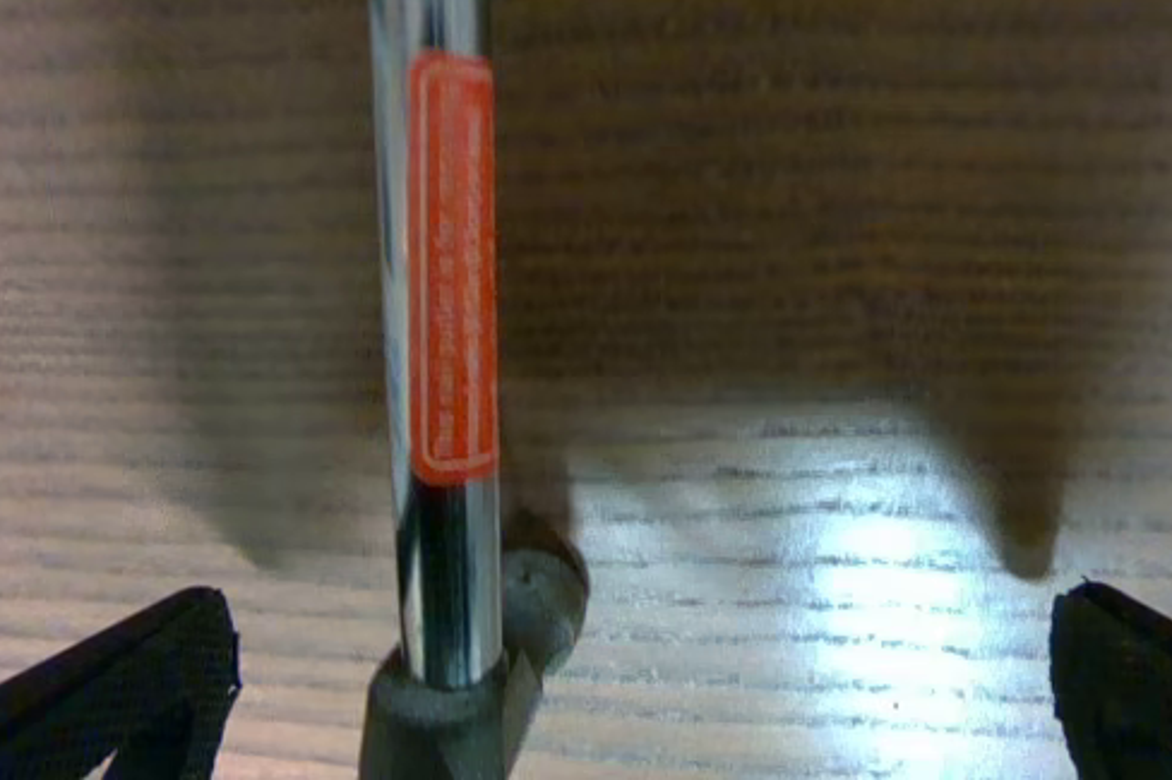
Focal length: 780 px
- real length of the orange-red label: 35 mm
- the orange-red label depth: 62 mm
